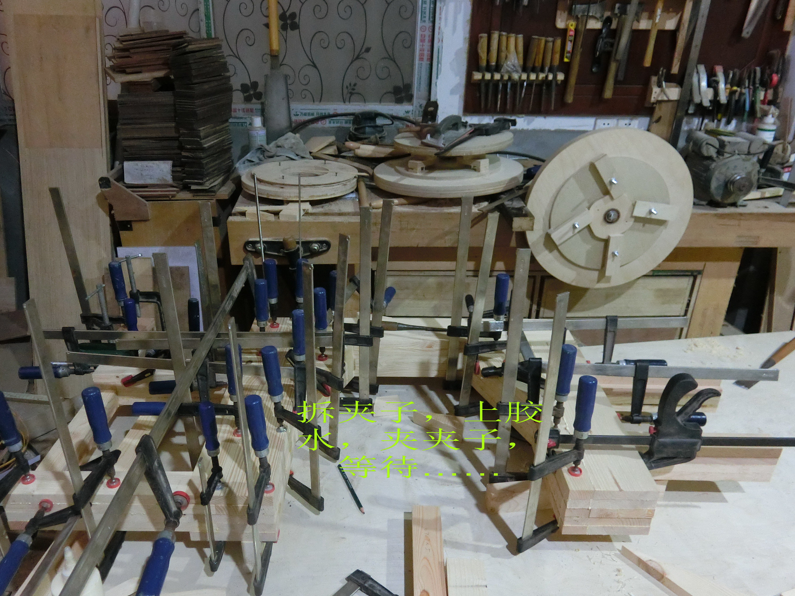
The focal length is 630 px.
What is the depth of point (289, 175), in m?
2.142
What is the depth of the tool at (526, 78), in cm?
243.1
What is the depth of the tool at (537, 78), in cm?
246.1
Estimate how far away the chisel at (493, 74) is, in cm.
242.7
